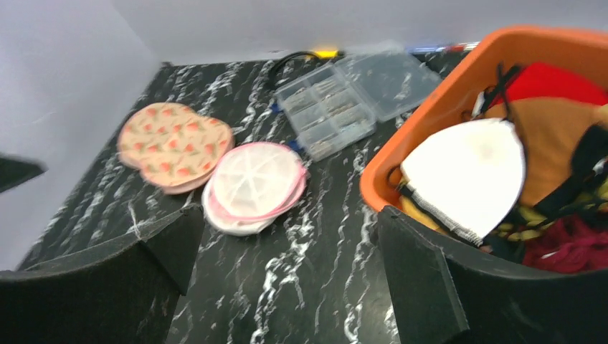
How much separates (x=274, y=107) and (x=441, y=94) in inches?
14.26

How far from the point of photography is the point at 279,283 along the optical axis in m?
0.470

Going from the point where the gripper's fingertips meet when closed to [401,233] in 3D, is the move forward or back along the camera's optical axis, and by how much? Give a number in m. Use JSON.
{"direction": "back", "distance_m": 0.035}

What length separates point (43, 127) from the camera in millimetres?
686

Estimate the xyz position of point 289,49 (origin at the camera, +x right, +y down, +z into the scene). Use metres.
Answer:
(-0.038, -0.317, 0.778)

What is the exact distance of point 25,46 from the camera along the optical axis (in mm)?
645

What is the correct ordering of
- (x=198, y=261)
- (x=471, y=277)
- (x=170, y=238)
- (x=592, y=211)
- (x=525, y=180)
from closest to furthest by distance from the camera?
1. (x=471, y=277)
2. (x=170, y=238)
3. (x=592, y=211)
4. (x=525, y=180)
5. (x=198, y=261)

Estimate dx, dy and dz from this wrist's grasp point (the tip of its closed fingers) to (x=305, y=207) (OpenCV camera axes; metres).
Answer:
(0.010, 0.037, 0.379)

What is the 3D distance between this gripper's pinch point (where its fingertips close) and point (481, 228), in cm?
29.6

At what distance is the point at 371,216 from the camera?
1.596 feet

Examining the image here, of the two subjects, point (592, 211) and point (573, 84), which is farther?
point (573, 84)

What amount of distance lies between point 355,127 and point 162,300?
0.483 meters

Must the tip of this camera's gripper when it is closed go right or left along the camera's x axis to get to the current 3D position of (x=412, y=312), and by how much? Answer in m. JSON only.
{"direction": "right", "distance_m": 0.044}

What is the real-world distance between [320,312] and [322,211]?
15.6cm

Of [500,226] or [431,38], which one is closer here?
[500,226]

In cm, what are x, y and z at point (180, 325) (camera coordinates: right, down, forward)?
(-19.3, 23.3, 48.0)

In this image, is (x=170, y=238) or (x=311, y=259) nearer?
(x=170, y=238)

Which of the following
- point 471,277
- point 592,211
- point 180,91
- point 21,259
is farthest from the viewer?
point 180,91

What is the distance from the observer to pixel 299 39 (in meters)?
0.744

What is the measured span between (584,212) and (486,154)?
0.108 m

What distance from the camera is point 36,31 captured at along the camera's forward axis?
660mm

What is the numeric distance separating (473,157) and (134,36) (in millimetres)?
918

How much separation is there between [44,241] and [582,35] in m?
1.035

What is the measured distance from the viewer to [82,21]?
2.419ft

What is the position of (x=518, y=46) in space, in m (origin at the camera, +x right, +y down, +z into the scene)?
(0.324, -0.195, 0.467)

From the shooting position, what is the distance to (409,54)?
0.650m

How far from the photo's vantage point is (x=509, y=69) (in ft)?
1.596
